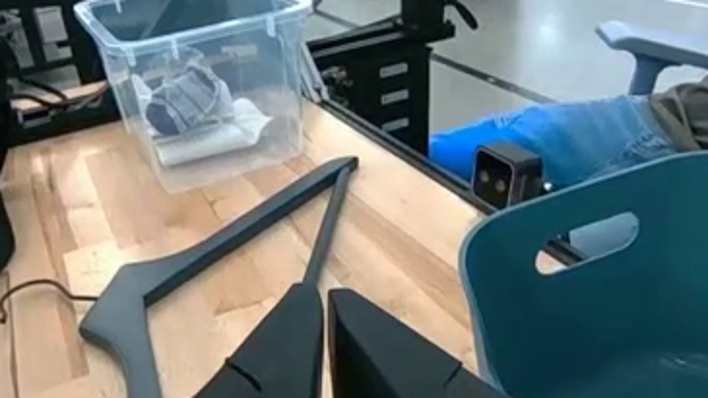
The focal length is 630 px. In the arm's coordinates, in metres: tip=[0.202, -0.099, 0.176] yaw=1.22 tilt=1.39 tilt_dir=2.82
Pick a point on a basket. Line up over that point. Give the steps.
Basket: pixel (689, 344)
Where the gripper would land: below the picture
Error right in the picture ≈ 0.207 m
Error up in the picture ≈ 0.181 m
Picture right, in the arm's axes = (cos(yaw), sin(yaw)) = (cos(1.22), sin(1.22)) = (0.344, 0.939)
Picture up, in the arm's axes = (-sin(yaw), cos(yaw)) = (-0.939, 0.344)
Move = error right × picture right + error up × picture up = 0.207 × (0.344, 0.939) + 0.181 × (-0.939, 0.344) = (-0.099, 0.257) m
Goal = tip + move = (0.202, -0.099) + (-0.099, 0.257) = (0.103, 0.158) m
Length of the move = √((-0.099)² + 0.257²) = 0.275 m
Already lined up (within 0.02 m)? 0.275 ≥ 0.02, so no
